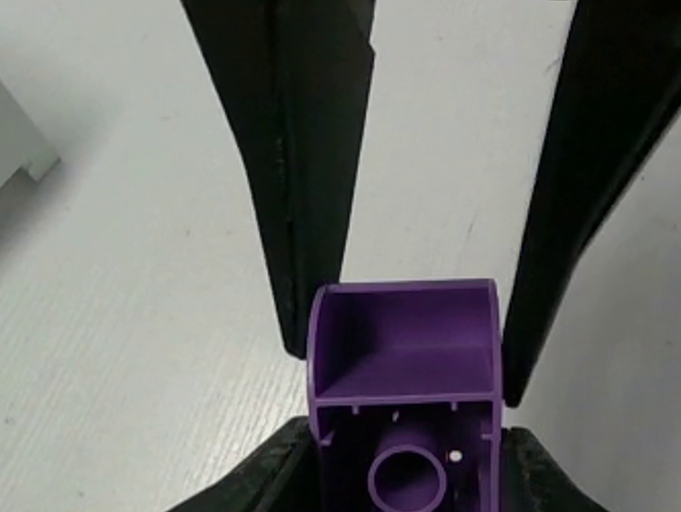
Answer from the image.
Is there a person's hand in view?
No, none is visible.
How much distance separates the camera from the purple brick at [407, 445]? Roughly is fine. Write numbers in words.
One hundred thirty-three millimetres
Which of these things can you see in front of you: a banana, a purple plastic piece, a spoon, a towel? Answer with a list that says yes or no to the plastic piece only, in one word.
Yes
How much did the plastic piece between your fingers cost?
I can't tell its price from the photo.
I need the depth offset of point [675, 386] relative to point [407, 441], please. Roughly is fine. Write numbers in words.
Two hundred forty-five millimetres
At what distance from the camera does point [606, 181] appear? Roughly is fine. Write numbers in words.
One hundred thirteen millimetres
